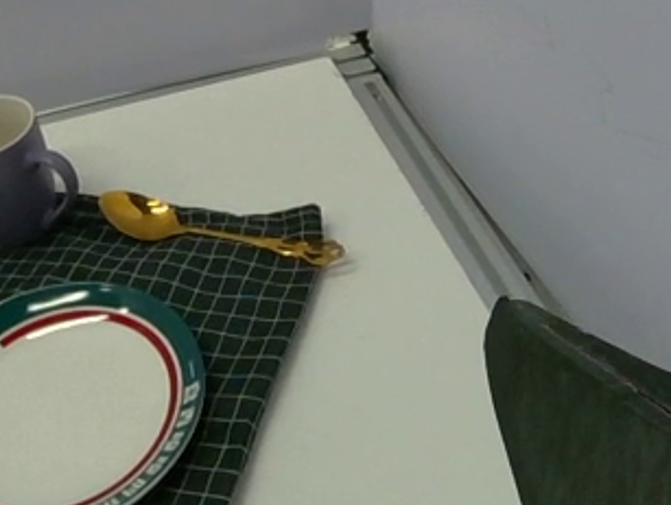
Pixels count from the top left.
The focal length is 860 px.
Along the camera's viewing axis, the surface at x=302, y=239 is 64.1 centimeters out.
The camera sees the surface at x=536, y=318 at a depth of 13.2 centimeters.
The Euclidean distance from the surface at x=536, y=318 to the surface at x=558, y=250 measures 50.5 centimeters.
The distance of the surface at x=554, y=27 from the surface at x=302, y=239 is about 22.7 centimeters.
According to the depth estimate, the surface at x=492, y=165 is 68.6 centimeters from the camera.
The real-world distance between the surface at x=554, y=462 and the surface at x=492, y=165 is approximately 57.9 centimeters.
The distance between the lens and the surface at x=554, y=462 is 12.2 centimeters.
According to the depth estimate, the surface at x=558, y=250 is 62.2 centimeters from the camera.
